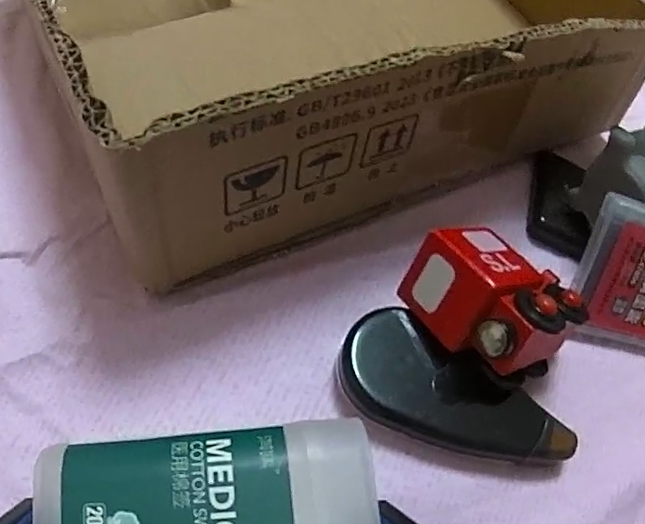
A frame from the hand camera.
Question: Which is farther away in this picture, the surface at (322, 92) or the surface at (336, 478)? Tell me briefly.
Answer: The surface at (322, 92) is further away.

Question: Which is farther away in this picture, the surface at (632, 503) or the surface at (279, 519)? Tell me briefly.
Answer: The surface at (632, 503) is further away.

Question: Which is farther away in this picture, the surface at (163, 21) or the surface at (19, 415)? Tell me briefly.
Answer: The surface at (163, 21) is further away.

